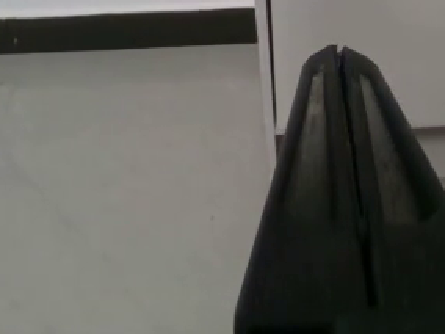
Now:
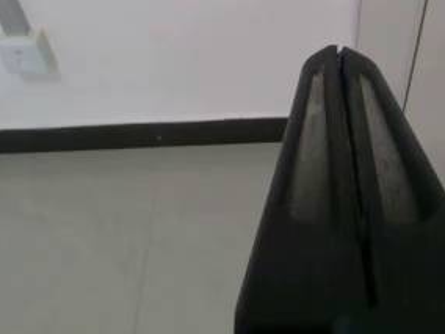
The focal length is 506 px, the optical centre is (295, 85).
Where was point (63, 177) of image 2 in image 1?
out of view
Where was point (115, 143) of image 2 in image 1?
out of view
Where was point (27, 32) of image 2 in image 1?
out of view
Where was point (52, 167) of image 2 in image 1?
out of view
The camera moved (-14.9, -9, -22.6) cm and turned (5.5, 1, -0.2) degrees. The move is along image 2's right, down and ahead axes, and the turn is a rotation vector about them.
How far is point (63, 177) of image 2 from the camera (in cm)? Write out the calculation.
In image 1: out of view, so can't triangulate
Depth by eye: about 84.0 cm
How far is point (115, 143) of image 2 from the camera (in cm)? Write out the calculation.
In image 1: out of view, so can't triangulate
Depth by eye: about 86.3 cm
